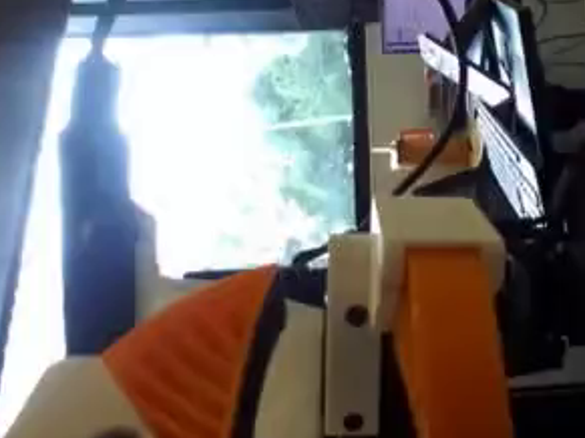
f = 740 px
Please tell me whether point <35, 348> or point <187, 316> is farther from the camera. Point <35, 348>.
Where along the depth axis is point <212, 83>, counting from the camera? 2.70 meters.
Is point <272, 21> at less than 2 meters from the camera? No.
